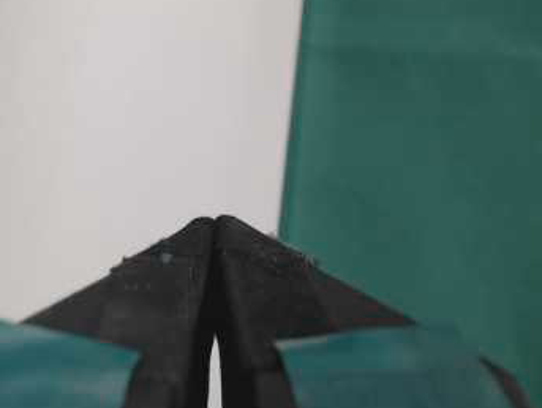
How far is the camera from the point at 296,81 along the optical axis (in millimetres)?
405

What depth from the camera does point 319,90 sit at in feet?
1.33

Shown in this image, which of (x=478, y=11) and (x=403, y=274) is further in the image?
(x=478, y=11)

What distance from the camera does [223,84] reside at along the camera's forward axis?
0.39m

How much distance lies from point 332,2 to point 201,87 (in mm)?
80

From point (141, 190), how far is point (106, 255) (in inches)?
1.22

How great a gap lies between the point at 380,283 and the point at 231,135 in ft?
0.26

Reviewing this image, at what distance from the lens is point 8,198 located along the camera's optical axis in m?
0.35

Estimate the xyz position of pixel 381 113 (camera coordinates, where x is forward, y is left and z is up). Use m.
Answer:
(0.401, -0.043, 0.036)

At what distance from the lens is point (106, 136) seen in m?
0.37

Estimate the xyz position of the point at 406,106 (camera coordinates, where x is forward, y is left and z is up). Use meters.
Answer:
(0.404, -0.053, 0.038)

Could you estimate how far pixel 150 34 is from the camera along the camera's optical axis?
40.6 centimetres

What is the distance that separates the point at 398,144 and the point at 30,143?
14.0 centimetres

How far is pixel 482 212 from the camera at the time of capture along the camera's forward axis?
377 millimetres

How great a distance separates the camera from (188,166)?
36.5 centimetres

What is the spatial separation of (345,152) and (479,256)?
6.3 cm

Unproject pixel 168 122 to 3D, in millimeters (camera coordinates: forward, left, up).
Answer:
(377, 39, 31)

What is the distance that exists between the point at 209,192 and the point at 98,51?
82 mm

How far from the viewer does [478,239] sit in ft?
1.21

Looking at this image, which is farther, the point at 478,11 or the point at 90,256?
the point at 478,11
